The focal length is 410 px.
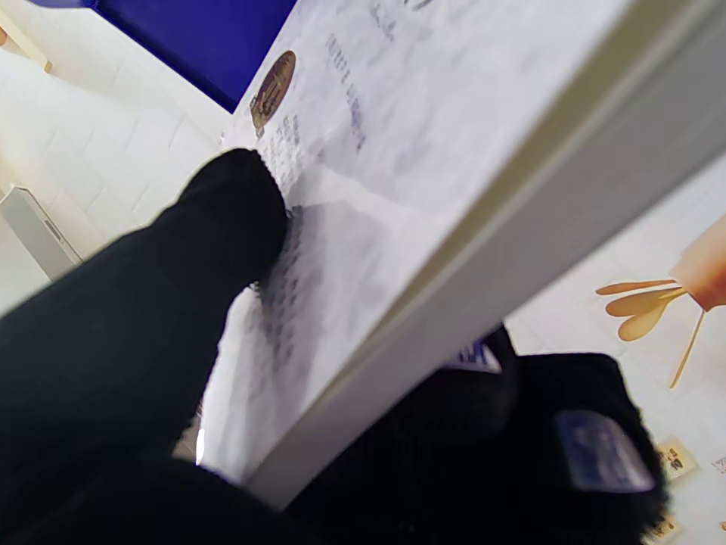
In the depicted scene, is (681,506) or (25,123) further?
(25,123)

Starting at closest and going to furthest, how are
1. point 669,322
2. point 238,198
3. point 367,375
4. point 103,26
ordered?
1. point 367,375
2. point 238,198
3. point 669,322
4. point 103,26

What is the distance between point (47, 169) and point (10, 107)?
0.362ft

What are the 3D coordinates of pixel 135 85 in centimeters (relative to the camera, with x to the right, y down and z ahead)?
(-28.8, -23.7, 54.4)

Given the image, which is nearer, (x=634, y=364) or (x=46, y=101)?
(x=634, y=364)

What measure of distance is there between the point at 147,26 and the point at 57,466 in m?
0.184

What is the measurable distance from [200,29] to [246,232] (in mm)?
140

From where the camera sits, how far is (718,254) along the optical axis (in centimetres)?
37.4

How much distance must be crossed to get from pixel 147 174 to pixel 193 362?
56.6cm

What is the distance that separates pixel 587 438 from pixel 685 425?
457mm

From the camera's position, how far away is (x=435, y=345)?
62 mm

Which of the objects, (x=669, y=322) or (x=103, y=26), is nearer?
(x=669, y=322)

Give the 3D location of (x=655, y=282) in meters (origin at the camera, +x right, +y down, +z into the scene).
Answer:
(0.286, 0.010, 0.388)

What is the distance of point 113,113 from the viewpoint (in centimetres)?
56.1

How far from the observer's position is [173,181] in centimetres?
53.9

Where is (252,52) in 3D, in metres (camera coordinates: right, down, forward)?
(-0.048, -0.096, 0.186)

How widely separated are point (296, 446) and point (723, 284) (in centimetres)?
46.9

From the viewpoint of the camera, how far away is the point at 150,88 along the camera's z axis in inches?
21.14

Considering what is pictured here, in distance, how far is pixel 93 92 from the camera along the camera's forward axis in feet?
1.870

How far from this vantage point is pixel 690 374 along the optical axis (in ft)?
1.279

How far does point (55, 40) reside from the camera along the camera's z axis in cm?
58.3

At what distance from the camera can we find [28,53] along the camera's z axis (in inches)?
23.58

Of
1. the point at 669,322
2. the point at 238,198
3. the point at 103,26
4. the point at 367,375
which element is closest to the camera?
the point at 367,375
